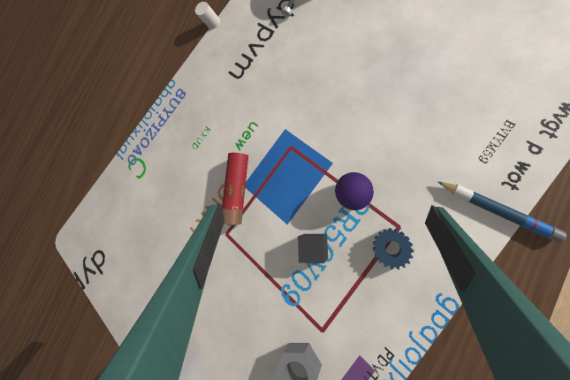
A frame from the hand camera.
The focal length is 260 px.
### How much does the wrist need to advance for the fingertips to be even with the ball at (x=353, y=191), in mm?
~88 millimeters

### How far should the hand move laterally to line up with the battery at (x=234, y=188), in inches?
2.9 inches left

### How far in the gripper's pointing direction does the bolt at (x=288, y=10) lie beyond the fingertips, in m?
~0.258 meters

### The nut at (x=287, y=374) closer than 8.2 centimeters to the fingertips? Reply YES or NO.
NO

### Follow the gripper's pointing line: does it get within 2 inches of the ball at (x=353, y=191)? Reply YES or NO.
NO

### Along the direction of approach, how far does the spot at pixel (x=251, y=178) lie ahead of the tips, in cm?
~14.3 centimeters

